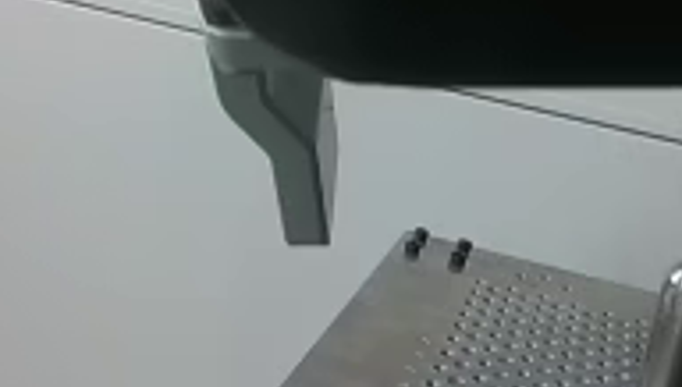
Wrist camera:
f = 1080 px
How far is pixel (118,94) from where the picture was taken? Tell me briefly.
Close to 1.26 m.
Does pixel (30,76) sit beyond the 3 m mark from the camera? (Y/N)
N
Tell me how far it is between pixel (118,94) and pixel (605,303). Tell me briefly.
My estimate is 0.75 m.
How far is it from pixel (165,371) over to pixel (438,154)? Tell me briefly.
Somewhere around 0.44 m.
